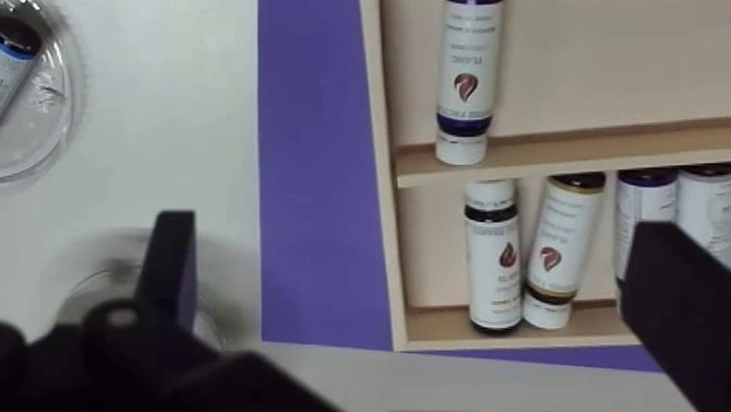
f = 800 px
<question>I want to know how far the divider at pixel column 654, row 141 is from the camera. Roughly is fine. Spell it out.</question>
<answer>fourteen inches</answer>
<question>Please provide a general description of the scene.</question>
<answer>A light wooden box with compartments holds several small labelled bottles and rests on a purple sheet over a pale surface. To the left, another bottle lies in a clear round dish. Dark, blurred gripper parts appear along the lower edge of the view.</answer>
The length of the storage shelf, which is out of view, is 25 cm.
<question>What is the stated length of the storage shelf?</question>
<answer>25 cm.</answer>
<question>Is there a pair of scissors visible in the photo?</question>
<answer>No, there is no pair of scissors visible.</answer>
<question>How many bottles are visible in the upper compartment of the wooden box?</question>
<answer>One bottle is visible in the upper compartment.</answer>
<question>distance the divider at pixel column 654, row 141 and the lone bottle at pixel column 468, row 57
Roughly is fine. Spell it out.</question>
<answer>four inches</answer>
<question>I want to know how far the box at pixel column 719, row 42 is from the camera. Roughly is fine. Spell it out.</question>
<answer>fourteen inches</answer>
